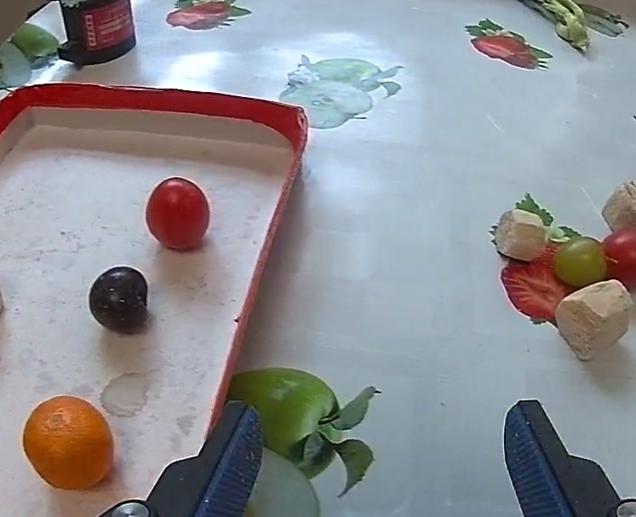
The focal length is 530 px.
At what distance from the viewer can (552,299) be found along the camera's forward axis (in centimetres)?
24.1

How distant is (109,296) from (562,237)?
0.232 metres

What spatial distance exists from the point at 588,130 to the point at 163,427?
33.4 cm

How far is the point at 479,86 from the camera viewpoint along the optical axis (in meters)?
0.362

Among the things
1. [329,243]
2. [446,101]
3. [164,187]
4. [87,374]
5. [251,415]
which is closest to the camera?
[251,415]

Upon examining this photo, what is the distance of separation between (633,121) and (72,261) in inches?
15.89

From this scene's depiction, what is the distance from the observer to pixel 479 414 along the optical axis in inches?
7.95

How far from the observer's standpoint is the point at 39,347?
8.33 inches

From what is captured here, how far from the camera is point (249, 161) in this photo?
29.3cm

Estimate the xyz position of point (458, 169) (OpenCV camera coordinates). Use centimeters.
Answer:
(8.2, -5.3, 29.8)

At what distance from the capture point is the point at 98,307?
0.206 meters

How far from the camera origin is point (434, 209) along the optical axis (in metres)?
0.277

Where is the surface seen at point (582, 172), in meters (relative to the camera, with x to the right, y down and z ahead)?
(0.169, -0.057, 0.305)

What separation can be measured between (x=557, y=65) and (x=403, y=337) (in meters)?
0.316

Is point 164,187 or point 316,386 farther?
point 164,187

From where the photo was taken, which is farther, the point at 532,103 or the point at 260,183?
the point at 532,103

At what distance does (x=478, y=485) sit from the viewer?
0.597 ft
